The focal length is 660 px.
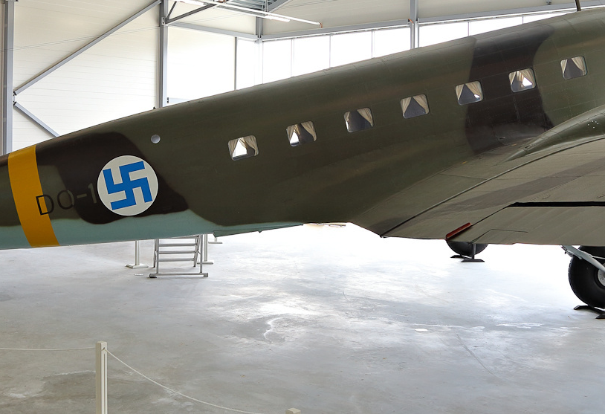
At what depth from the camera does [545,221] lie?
557cm

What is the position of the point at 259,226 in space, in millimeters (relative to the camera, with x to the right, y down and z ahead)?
(-594, 249, 8849)

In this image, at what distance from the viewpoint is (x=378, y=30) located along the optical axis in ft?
89.5

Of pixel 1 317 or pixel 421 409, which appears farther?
pixel 1 317

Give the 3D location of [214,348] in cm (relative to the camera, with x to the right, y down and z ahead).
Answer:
(-119, 188, 893)

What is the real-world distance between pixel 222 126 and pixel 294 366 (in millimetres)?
3179

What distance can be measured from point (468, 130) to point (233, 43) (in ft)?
74.9

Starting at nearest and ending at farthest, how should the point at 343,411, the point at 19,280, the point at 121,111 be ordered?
the point at 343,411 → the point at 19,280 → the point at 121,111

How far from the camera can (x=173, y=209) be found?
8.69m

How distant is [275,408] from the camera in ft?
22.6

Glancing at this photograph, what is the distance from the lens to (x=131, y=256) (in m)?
16.9

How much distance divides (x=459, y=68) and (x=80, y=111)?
19.1 metres

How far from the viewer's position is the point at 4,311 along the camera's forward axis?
1076 cm

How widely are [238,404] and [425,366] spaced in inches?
98.4

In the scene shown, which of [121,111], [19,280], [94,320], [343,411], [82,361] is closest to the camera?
[343,411]

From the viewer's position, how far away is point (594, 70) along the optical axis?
31.9 ft

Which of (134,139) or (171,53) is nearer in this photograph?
(134,139)

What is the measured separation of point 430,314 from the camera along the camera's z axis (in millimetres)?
10993

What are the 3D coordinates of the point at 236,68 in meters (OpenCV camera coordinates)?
(-3.10, -6.48, 30.47)

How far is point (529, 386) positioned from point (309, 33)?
24.0 meters

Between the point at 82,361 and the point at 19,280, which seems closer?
the point at 82,361

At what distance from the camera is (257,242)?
1980 centimetres

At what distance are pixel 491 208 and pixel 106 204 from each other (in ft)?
16.3
